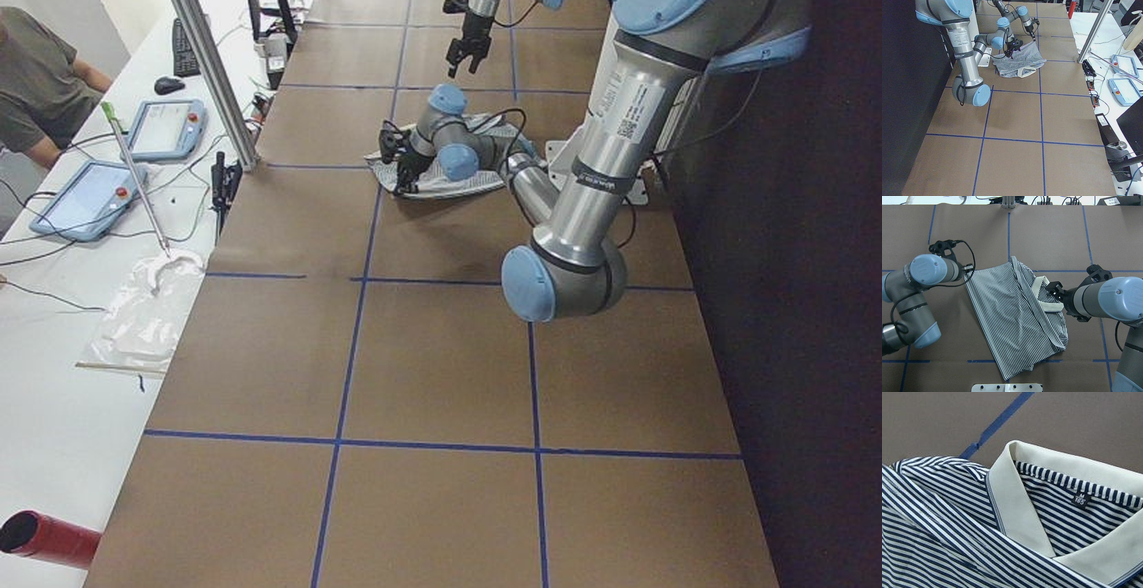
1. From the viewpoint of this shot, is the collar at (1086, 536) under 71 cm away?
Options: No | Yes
Yes
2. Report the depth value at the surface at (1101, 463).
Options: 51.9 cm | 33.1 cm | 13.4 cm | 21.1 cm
33.1 cm
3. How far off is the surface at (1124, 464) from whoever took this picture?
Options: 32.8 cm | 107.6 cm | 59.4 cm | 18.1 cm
32.8 cm
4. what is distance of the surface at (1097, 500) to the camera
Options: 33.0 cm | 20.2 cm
33.0 cm
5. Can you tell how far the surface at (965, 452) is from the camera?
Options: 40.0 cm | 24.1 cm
40.0 cm
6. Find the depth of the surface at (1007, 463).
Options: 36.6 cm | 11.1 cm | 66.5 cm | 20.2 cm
36.6 cm
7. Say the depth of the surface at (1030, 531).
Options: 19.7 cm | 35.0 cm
35.0 cm
